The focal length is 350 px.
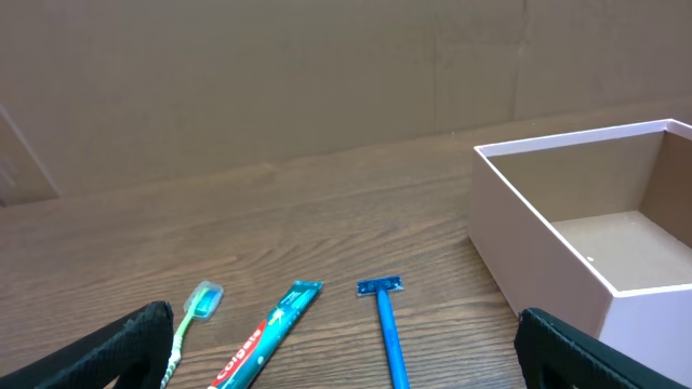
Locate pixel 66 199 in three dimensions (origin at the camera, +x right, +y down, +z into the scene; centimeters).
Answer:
(-47.0, 0.6, 58.1)

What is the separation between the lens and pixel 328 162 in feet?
1.893

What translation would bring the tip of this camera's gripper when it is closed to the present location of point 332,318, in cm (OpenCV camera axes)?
(-1.2, 7.2, 20.8)

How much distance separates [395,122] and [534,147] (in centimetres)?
30.1

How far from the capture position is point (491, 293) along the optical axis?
30.5 cm

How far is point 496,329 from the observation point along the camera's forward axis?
0.274 meters

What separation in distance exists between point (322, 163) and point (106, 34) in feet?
1.156

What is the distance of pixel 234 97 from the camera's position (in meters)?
0.545

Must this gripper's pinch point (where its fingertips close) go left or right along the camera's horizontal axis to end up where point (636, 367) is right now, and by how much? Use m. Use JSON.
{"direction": "right", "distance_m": 0.053}

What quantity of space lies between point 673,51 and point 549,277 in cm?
65.7

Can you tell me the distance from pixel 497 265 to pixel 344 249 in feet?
0.510

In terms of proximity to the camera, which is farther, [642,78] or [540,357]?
[642,78]

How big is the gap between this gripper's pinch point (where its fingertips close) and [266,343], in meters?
0.202

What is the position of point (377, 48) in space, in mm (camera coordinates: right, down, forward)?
(47, -226, 537)

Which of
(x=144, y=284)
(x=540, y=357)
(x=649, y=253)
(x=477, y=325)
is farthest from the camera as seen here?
(x=144, y=284)

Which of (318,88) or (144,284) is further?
(318,88)

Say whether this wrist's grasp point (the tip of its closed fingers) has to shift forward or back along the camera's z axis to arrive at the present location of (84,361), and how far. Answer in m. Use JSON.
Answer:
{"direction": "back", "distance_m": 0.031}

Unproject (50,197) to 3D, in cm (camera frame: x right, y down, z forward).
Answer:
(-50.5, 0.3, 59.0)

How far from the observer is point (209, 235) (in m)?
0.439

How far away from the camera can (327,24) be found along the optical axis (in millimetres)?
511

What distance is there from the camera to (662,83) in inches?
24.94

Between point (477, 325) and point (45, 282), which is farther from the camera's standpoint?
point (45, 282)

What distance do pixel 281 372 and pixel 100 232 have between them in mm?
365

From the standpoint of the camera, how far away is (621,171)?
1.134ft

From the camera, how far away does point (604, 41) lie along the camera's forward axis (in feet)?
1.905

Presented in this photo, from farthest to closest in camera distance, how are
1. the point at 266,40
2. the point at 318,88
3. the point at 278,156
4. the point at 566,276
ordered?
the point at 278,156, the point at 318,88, the point at 266,40, the point at 566,276

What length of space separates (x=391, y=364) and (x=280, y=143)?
42.7 centimetres
